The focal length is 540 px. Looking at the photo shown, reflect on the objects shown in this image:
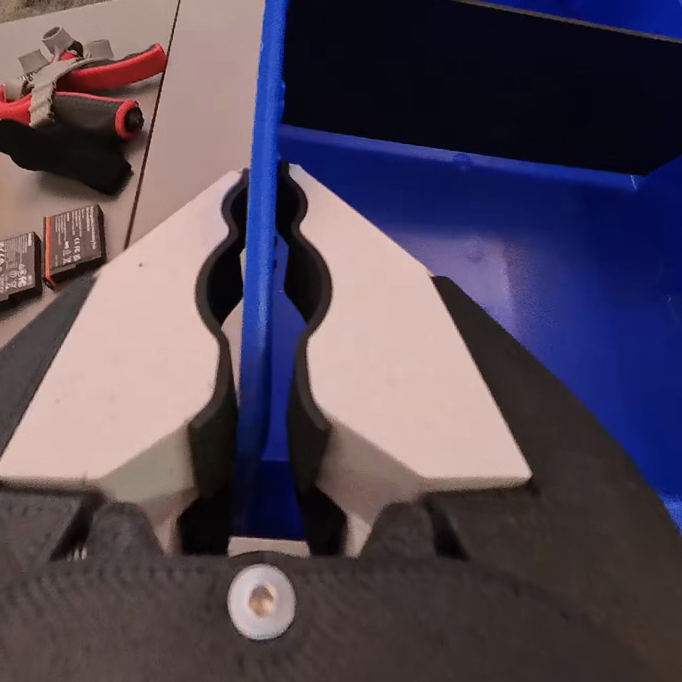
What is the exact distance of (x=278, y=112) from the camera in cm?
12.2

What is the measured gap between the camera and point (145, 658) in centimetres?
5.0

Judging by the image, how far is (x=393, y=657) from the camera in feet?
0.175

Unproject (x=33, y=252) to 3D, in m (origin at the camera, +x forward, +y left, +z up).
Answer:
(0.336, 0.210, 0.060)

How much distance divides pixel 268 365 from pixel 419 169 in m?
0.155

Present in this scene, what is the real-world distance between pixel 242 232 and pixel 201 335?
0.142 feet

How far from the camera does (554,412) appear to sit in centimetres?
7.9

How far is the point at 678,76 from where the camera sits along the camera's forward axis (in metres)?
0.193

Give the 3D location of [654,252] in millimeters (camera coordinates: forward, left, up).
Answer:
(251, -132, 42)

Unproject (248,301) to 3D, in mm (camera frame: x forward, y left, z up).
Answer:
(102, 18, 8)

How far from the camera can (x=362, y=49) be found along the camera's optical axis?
17.5 cm

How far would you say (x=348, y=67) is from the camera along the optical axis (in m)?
0.183

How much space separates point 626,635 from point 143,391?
0.058 metres

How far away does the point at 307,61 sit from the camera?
17.9 centimetres

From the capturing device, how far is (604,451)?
2.99 inches
